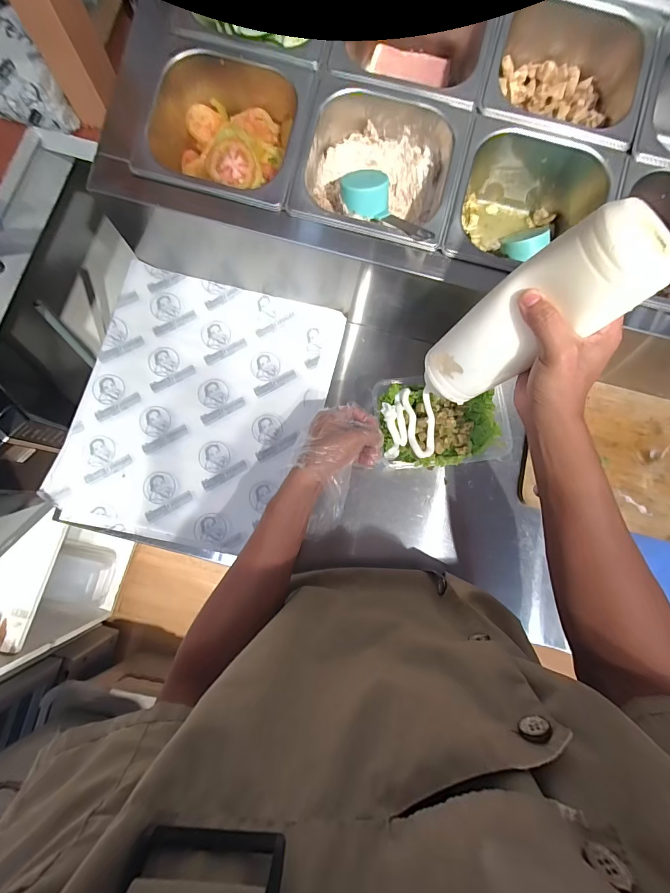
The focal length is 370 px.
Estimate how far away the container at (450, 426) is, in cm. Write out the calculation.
Edges: (379, 424), (509, 425)
Physical size ~ 17.0 cm
Size in pixels = sqrt((509 - 379)**2 + (425 - 424)**2) = 130 px
Depth = focal length * physical size / size in pixels = 370 * 17.0 / 130 = 48.4 cm
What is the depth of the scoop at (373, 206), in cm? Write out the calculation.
Edges: (364, 169), (420, 240)
Physical size ~ 10.2 cm
Size in pixels = sqrt((420 - 364)**2 + (240 - 169)**2) = 90 px
Depth = focal length * physical size / size in pixels = 370 * 10.2 / 90 = 41.9 cm
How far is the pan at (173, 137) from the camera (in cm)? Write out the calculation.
Edges: (151, 104), (300, 143)
Physical size ~ 18.0 cm
Size in pixels = sqrt((300 - 151)**2 + (143 - 104)**2) = 154 px
Depth = focal length * physical size / size in pixels = 370 * 18.0 / 154 = 43.2 cm
